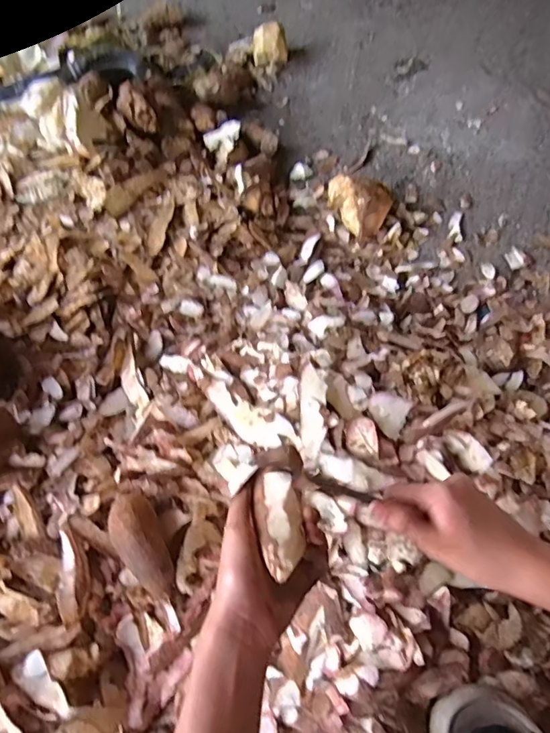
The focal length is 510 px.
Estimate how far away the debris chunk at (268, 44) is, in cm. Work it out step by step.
Opposite edges: (270, 21), (270, 66)
Real span ≈ 8.8 cm
Span in the image = 66 - 21 = 45 px
Depth = focal length · real span / span in the image = 510 · 8.8 / 45 = 99.7 cm
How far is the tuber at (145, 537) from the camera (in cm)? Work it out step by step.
Opposite edges: (122, 492), (165, 600)
Real span ≈ 12.1 cm
Span in the image = √((165 - 122)² + (600 - 492)²) = 116 px
Depth = focal length · real span / span in the image = 510 · 12.1 / 116 = 53.2 cm
